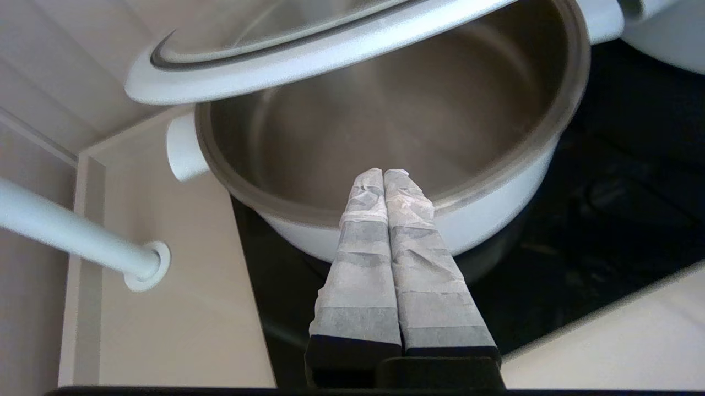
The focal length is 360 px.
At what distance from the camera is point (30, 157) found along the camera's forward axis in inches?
18.36

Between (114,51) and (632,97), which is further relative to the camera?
(114,51)

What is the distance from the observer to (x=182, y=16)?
1.435 feet

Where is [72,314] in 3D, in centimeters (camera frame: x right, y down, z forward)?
(-27.2, 10.8, 34.4)

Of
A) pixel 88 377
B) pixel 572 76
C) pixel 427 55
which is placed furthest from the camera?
pixel 427 55

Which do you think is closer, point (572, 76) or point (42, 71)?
point (572, 76)

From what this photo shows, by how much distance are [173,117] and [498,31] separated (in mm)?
426

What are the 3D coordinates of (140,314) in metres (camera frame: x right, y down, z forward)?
(-0.215, 0.113, 0.359)

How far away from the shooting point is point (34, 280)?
38.0 cm

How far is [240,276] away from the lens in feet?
1.18

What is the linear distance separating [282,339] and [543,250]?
0.797ft

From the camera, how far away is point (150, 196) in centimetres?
45.0

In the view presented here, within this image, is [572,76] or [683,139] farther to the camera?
[683,139]

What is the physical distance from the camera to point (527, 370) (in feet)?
0.89

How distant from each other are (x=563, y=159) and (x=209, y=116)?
13.32 inches

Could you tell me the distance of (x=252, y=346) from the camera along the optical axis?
32.1cm

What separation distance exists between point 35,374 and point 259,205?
0.983 ft

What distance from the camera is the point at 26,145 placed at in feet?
1.54

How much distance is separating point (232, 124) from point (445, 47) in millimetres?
247

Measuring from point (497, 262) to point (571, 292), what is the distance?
0.06 m

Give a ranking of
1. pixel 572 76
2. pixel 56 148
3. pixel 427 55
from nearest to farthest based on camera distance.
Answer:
pixel 572 76
pixel 427 55
pixel 56 148

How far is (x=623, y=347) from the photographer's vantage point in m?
0.27

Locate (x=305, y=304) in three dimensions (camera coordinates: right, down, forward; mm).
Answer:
(-44, 94, 330)
